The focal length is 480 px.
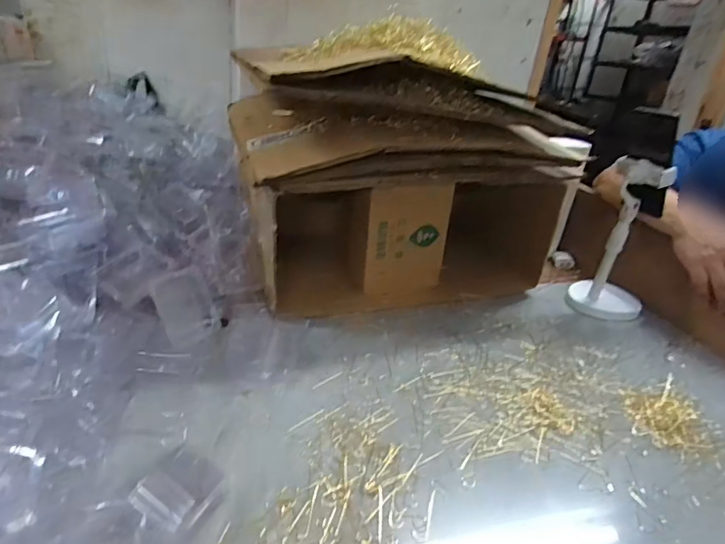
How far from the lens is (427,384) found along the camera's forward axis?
2.141ft

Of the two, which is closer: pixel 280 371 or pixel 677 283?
pixel 280 371

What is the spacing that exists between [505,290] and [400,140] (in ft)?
1.486

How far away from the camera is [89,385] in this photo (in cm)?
52.5

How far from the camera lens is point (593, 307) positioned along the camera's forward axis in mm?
894

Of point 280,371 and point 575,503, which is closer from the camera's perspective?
point 575,503

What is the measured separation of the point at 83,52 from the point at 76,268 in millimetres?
565

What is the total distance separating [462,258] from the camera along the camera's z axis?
3.458 feet

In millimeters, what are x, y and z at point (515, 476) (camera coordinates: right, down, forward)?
(167, 224, 540)

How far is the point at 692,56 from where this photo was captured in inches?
68.92

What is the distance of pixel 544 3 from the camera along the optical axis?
116.2cm

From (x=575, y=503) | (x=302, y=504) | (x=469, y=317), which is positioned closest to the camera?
(x=302, y=504)

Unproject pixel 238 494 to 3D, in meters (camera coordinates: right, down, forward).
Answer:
(-0.121, 0.217, 0.463)

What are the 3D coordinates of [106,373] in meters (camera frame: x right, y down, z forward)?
(-0.301, 0.119, 0.548)

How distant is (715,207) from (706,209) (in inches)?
1.38

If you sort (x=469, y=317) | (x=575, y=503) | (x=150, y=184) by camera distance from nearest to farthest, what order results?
(x=575, y=503), (x=150, y=184), (x=469, y=317)

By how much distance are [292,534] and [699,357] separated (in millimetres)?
723

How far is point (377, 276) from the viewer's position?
0.832 m

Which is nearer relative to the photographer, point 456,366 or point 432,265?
point 456,366

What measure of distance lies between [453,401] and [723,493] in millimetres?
302

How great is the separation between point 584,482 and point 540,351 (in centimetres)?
25.2

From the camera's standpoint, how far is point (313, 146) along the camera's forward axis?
25.80 inches

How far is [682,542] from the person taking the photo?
487mm
